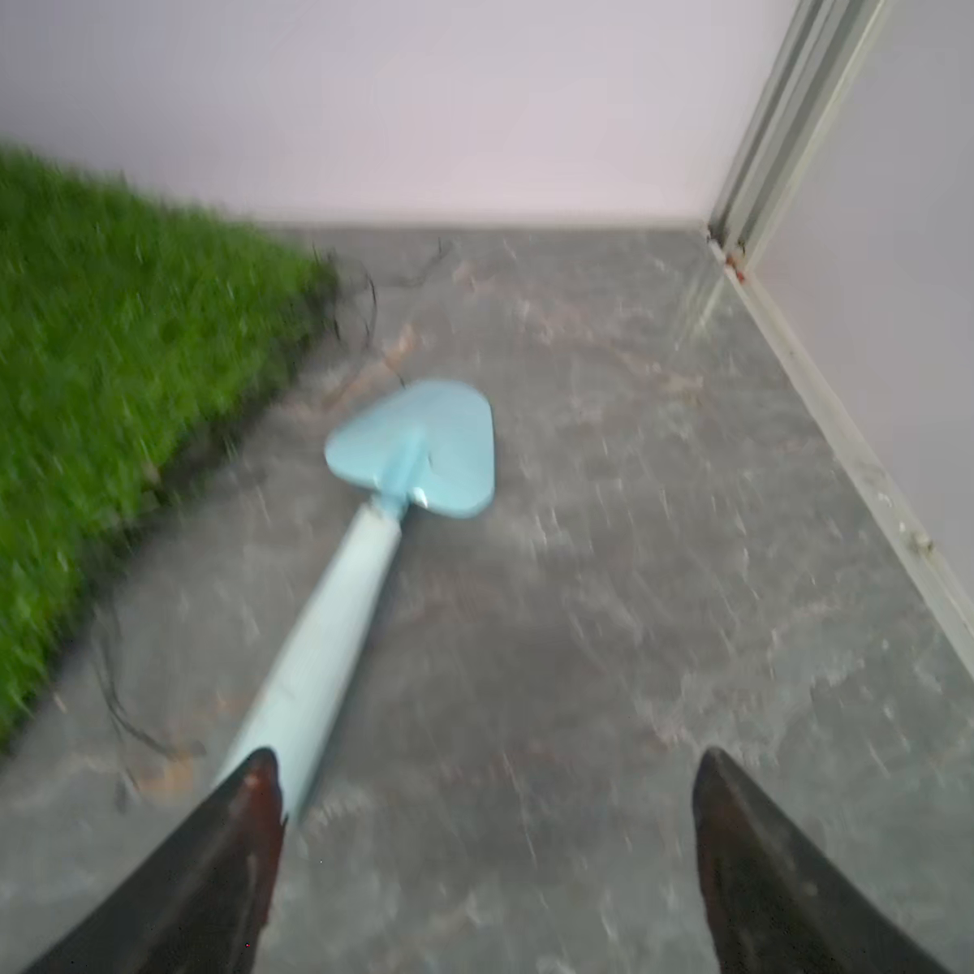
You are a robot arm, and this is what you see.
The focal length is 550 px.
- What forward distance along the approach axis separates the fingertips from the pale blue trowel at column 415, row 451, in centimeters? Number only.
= 15.0
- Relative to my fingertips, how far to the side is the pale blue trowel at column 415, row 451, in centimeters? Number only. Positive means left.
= 2.8
